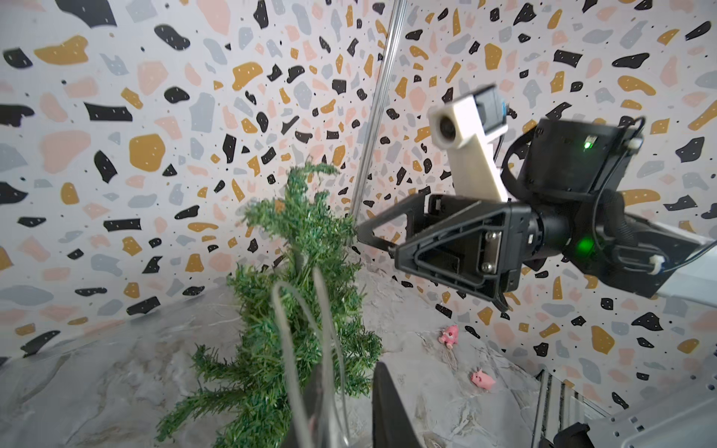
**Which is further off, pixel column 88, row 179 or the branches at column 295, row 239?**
Pixel column 88, row 179.

